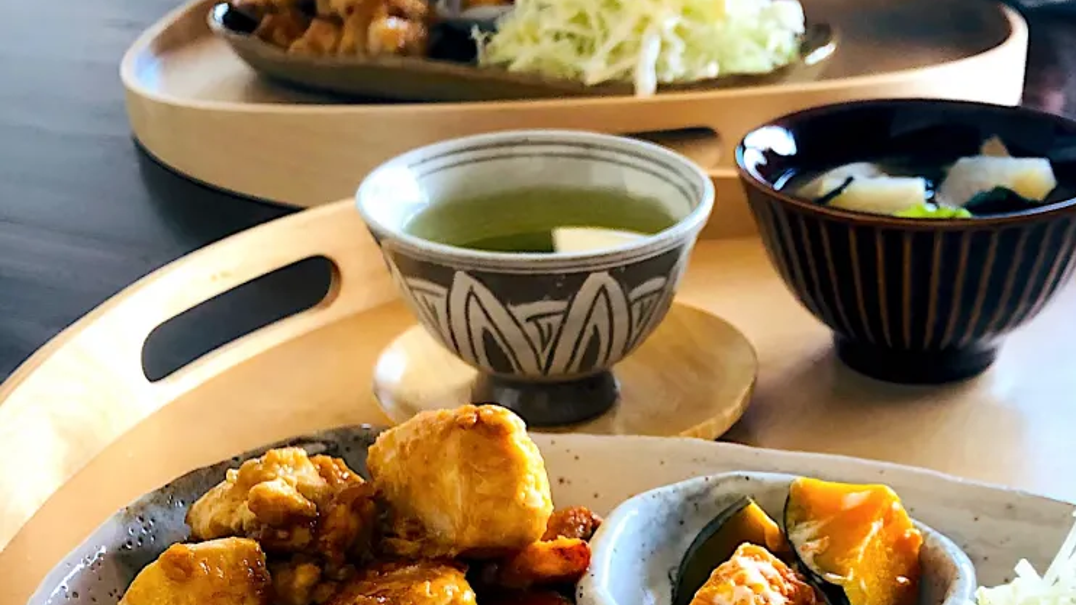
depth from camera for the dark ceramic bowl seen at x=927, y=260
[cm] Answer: 58.7
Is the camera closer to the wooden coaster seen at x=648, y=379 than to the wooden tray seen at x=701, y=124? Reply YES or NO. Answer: YES
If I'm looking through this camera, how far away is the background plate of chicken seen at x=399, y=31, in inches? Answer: 32.4
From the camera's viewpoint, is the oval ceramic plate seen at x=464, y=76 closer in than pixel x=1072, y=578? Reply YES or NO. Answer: NO
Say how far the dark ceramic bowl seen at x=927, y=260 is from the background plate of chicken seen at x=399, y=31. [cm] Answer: 32.8
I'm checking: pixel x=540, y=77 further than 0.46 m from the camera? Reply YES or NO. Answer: YES
